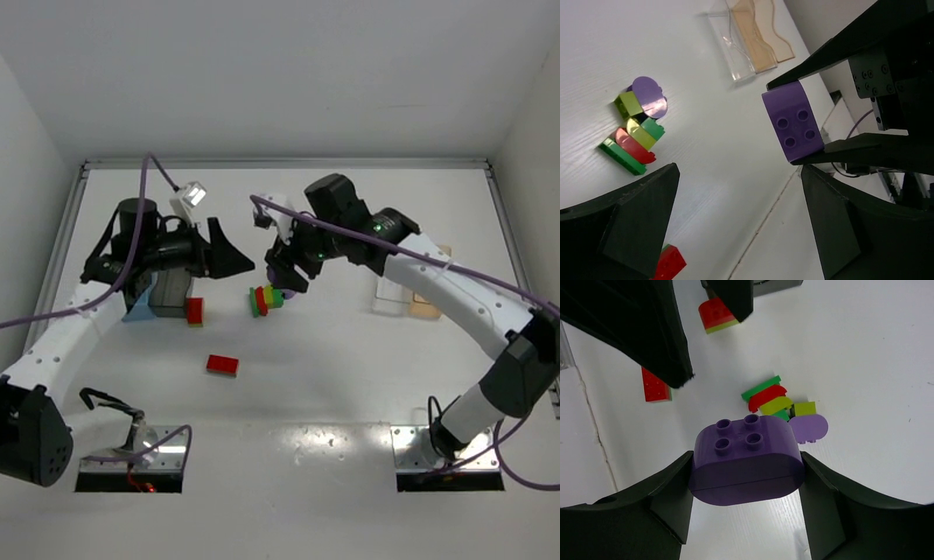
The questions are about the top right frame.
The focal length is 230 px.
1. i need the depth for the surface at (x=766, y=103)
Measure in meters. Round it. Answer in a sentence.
The surface at (x=766, y=103) appears at a camera distance of 0.18 m.
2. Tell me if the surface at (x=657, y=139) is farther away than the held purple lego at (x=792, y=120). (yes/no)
Yes.
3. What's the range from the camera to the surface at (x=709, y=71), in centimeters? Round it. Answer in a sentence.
In this image, the depth of the surface at (x=709, y=71) is roughly 44 cm.
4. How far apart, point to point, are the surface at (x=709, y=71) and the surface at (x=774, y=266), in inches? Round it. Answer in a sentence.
Between the surface at (x=709, y=71) and the surface at (x=774, y=266), the distance is 16 in.
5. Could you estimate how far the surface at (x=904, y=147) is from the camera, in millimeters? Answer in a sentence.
The camera is separated from the surface at (x=904, y=147) by 147 mm.
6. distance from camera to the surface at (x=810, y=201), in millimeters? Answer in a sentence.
The range from the camera to the surface at (x=810, y=201) is 129 mm.
